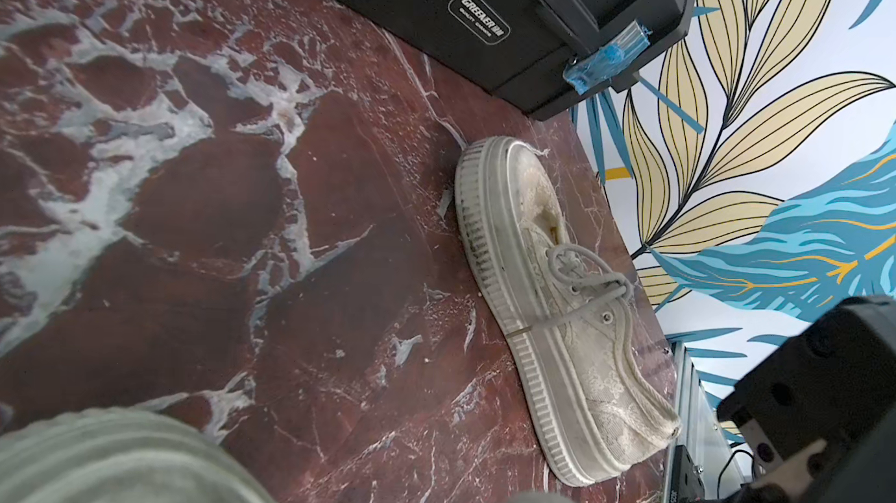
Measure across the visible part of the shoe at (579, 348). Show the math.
Physical span ~ 23.4 cm
Endpoints: (497, 137), (627, 468)
Span in pixels = sqrt((627 - 497)**2 + (468 - 137)**2) = 356 px
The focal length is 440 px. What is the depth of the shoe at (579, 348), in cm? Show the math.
Distance = focal length * physical span / span in pixels = 440 * 23.4 / 356 = 28.9 cm
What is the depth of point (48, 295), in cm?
13.2
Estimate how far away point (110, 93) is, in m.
0.161
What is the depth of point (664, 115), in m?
0.615
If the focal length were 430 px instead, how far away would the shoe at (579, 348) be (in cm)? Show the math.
Distance = focal length * physical span / span in pixels = 430 * 23.4 / 356 = 28.3 cm
